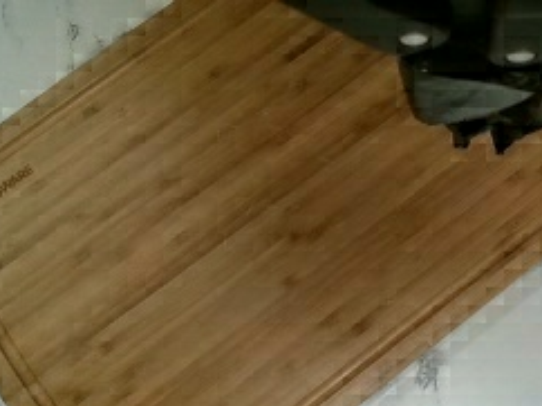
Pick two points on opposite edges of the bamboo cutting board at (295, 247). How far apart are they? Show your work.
True size: about 29.3 cm
Edge pixels: (128, 37), (396, 373)
Size in the image = sqrt((396 - 128)^2 + (373 - 37)^2) = 430 px
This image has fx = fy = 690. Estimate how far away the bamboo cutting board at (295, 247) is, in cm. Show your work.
Distance = focal length * true size / size in the image = 690 * 29.3 / 430 = 47.0 cm
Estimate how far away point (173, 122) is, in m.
0.46
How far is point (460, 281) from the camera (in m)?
0.44
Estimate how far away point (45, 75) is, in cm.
48.9
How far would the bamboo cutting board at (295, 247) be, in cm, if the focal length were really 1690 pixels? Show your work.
Distance = focal length * true size / size in the image = 1690 * 29.3 / 430 = 115.2 cm
